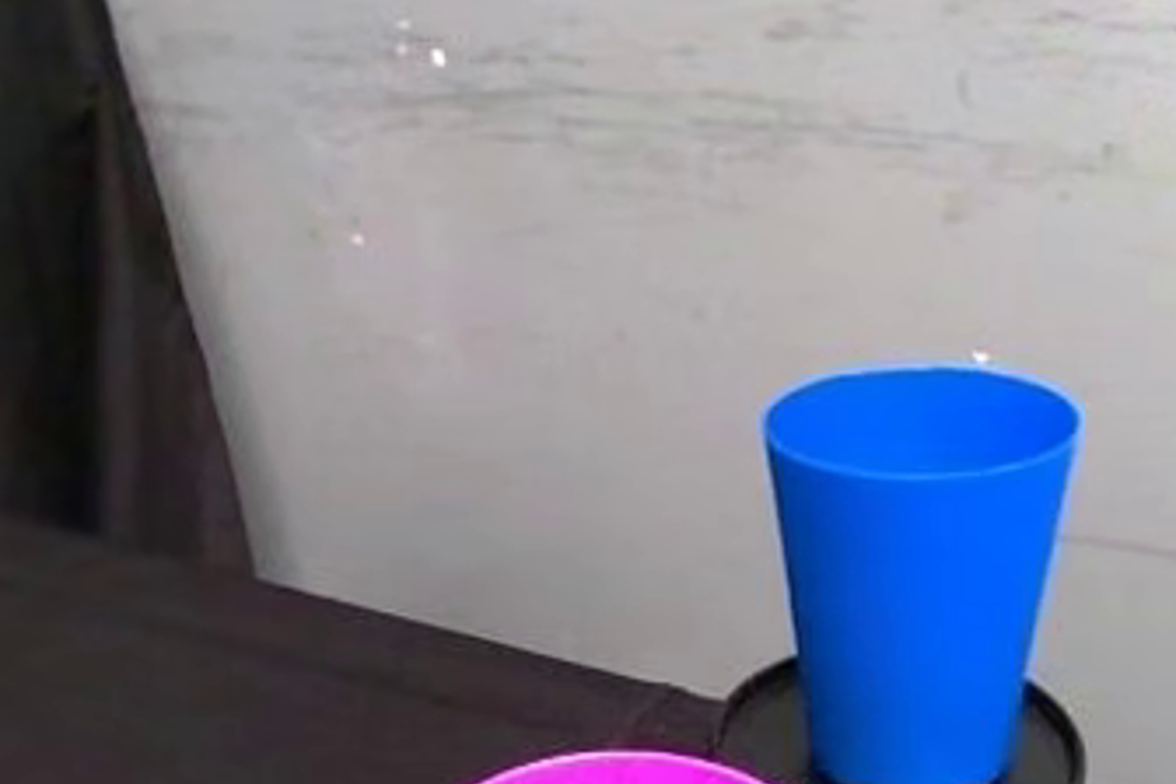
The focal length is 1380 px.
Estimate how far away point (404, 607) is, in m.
1.020
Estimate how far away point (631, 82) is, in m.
0.723
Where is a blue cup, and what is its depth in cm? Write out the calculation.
Pixel: (887, 666)
Opposite edges: (789, 586), (1044, 586)
Apparent span = 1044 - 789 = 255 px
Actual span: about 5.1 cm
Distance = focal length * actual span / apparent span = 1380 * 5.1 / 255 = 27.6 cm
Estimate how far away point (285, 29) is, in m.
0.845
